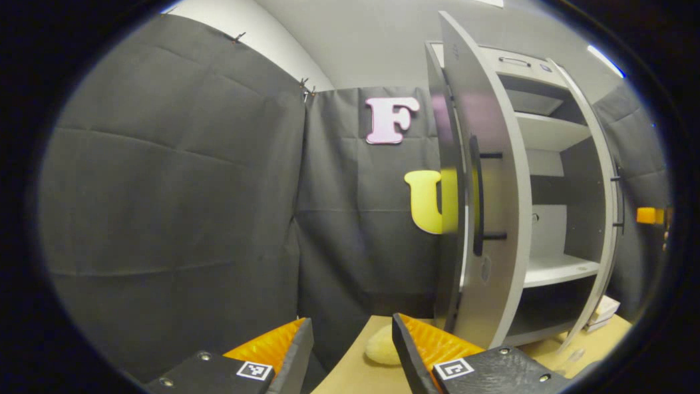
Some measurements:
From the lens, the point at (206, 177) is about 56.9 centimetres away.
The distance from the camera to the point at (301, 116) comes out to 110.8 centimetres.
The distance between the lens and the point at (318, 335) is 89.9 centimetres.
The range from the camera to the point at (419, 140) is 99.0 centimetres.
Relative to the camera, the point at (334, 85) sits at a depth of 265.3 centimetres.
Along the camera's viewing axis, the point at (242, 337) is 54.1 centimetres out.
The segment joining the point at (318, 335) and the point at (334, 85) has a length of 317.4 centimetres.
